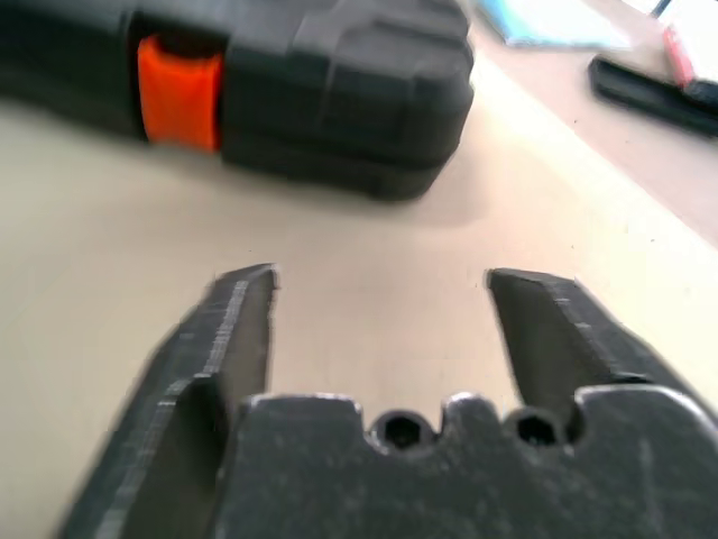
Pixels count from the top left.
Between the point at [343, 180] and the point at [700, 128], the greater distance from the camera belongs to the point at [700, 128].
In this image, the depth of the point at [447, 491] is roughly forty-eight millimetres.
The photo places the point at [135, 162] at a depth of one hundred eighty-seven millimetres.
